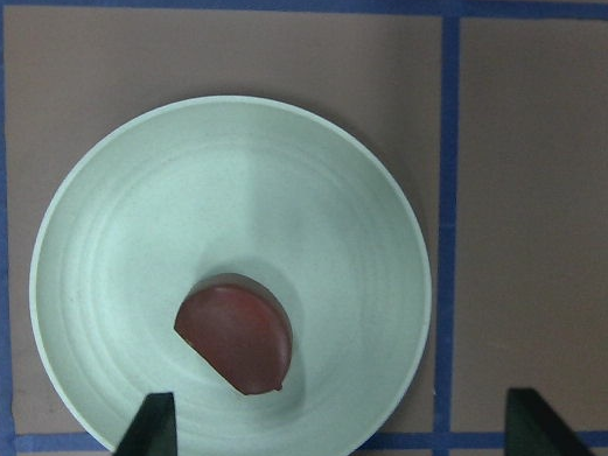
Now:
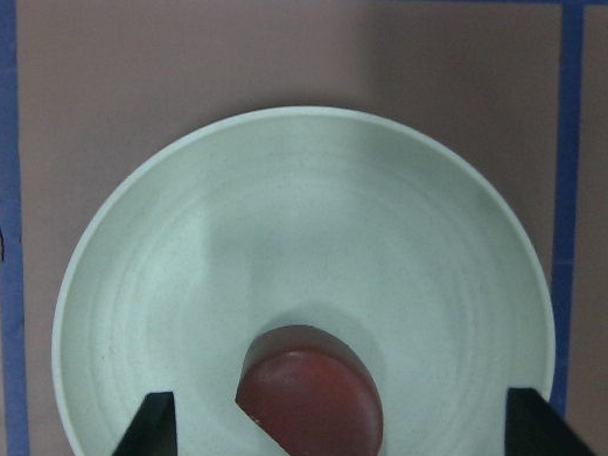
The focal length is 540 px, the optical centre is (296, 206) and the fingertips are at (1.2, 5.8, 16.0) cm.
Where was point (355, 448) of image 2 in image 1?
[269, 367]
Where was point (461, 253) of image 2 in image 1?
[362, 218]
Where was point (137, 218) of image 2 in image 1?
[98, 186]
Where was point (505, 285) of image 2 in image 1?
[395, 242]
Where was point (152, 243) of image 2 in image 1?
[111, 206]
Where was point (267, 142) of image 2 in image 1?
[203, 125]
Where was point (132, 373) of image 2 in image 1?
[96, 314]
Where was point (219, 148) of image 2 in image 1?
[164, 129]
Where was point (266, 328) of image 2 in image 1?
[204, 276]
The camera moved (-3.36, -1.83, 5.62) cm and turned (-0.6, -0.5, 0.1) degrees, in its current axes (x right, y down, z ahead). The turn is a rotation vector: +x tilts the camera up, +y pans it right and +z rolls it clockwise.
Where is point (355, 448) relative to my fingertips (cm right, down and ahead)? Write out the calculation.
Match in image 1: (269, 367)
Lens distortion: small
Without the rotation = (269, 367) rotated by (0.6, 0.5, -0.1) degrees = (274, 361)
Parallax in y = 361 − 448 = -87 px
Pixels from centre = 361 − 206 = 155 px
Depth = (focal length × move down − pixels from centre × move ahead) / parallax = (540 × (-1.83) − 155 × 5.62) / (-87) = (-988.2 − 871.1) / (-87) = -1859.3 / (-87) = 21.4 cm
Right of the camera = (x − centre x) × depth / focal length = (355 − 296) × 21.4 / 540 = 2.3 cm
Down from the camera = (y − centre y) × depth / focal length = (448 − 206) × 21.4 / 540 = 9.6 cm
Offset = (right, down, depth) − fingertips = (2.3, 9.6, 21.4) − (1.2, 5.8, 16.0) = (1.1, 3.8, 5.4) cm
Would the fingertips close on that exact spot? no
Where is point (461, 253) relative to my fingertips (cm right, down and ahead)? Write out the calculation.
Match in image 1: (362, 218)
Lens distortion: small
Without the rotation = (362, 218) rotated by (0.6, 0.5, -0.1) degrees = (367, 212)
Parallax in x = 367 − 461 = -94 px
Pixels from centre = 367 − 296 = 71 px
Depth = (focal length × move right − pixels from centre × move ahead) / parallax = (540 × (-3.36) − 71 × 5.62) / (-94) = (-1814.4 − 399.02) / (-94) = -2213.42 / (-94) = 23.5 cm
Right of the camera = (x − centre x) × depth / focal length = (461 − 296) × 23.5 / 540 = 7.2 cm
Down from the camera = (y − centre y) × depth / focal length = (253 − 206) × 23.5 / 540 = 2.0 cm
Offset = (right, down, depth) − fingertips = (7.2, 2.0, 23.5) − (1.2, 5.8, 16.0) = (6.0, -3.8, 7.5) cm
Would the fingertips close on that exact spot? no
